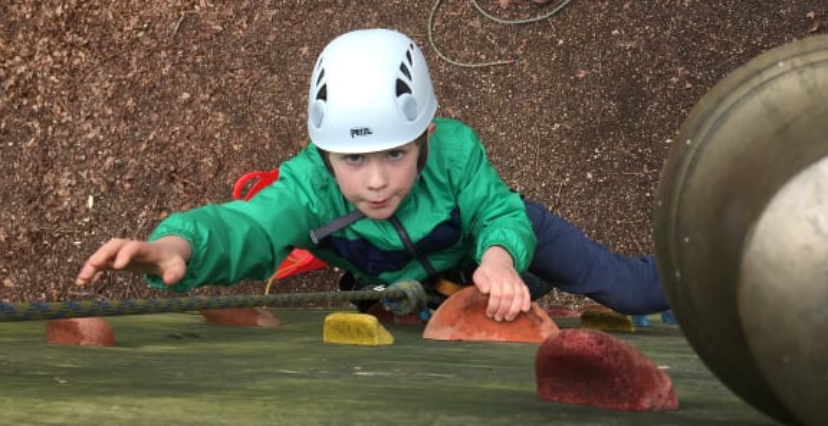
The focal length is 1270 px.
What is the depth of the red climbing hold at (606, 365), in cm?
128.1
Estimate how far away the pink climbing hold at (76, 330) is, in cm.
231.1
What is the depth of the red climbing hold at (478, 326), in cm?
251.2
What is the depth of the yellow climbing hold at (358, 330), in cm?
242.0
